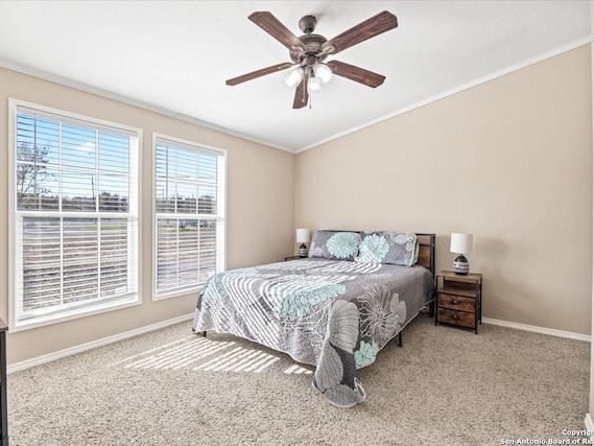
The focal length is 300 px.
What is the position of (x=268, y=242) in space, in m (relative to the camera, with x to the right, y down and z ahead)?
(-0.46, 0.32, 4.89)

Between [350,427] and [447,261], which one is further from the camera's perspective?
[447,261]

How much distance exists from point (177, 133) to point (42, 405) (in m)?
2.82

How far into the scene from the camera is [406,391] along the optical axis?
2.21 metres

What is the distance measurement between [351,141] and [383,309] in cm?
296

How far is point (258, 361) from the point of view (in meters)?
2.63

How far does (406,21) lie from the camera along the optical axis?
2.42 m

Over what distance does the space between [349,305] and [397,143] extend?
114 inches

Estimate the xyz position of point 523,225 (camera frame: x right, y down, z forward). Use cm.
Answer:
(253, 2, 348)

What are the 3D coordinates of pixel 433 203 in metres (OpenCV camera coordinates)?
(1.79, -0.26, 4.05)

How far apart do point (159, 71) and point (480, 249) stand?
3975 mm

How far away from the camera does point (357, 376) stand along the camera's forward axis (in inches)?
91.1

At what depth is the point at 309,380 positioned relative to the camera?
7.67ft

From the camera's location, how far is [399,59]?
2.94 metres

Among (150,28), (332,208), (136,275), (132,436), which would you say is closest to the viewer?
(132,436)

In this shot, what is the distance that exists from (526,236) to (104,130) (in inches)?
182

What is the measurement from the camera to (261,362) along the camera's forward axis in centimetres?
262

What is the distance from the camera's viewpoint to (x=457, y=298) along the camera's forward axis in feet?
11.1

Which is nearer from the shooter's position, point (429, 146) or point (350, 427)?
point (350, 427)

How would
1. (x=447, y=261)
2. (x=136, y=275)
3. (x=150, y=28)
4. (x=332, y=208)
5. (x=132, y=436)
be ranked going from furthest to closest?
(x=332, y=208), (x=447, y=261), (x=136, y=275), (x=150, y=28), (x=132, y=436)

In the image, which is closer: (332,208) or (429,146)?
(429,146)

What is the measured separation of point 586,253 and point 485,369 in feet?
5.80

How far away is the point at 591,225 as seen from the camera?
10.3 feet
